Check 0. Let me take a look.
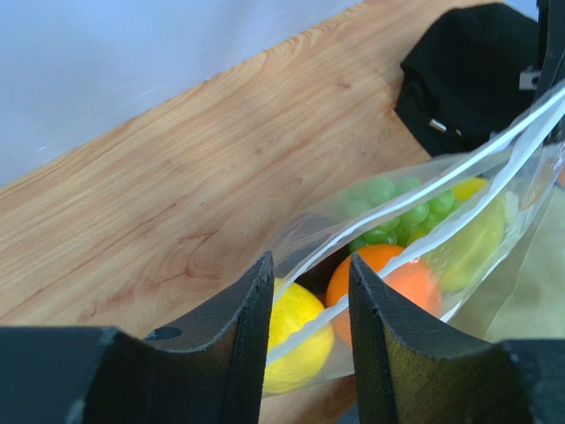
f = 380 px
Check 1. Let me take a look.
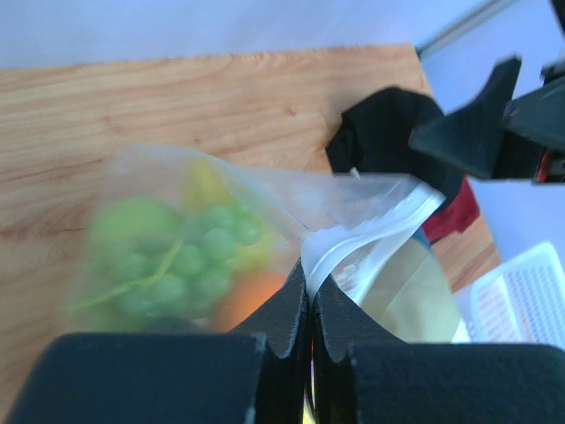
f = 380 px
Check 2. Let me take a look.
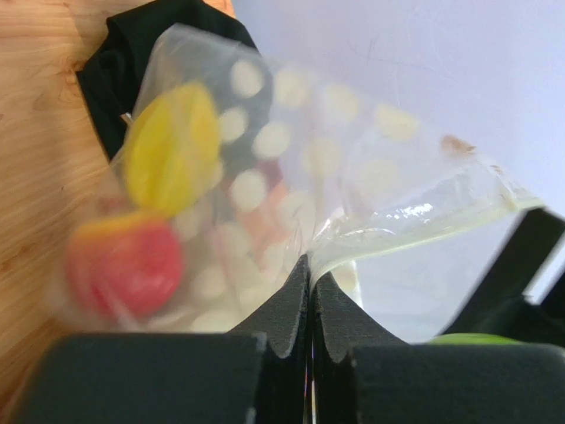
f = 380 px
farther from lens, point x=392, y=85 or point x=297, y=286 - Point x=392, y=85.
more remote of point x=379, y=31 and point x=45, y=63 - Point x=379, y=31.
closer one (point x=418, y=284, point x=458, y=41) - Point x=458, y=41.
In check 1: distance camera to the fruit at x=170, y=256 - 0.351 metres.
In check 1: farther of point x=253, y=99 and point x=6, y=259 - Point x=253, y=99.
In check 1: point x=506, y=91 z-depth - 0.282 metres.
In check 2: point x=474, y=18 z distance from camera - 0.577 metres.
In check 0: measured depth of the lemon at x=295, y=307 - 0.235 metres.
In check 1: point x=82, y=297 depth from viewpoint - 0.332 metres.
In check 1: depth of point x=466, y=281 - 0.670 metres.
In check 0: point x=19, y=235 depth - 0.326 metres.
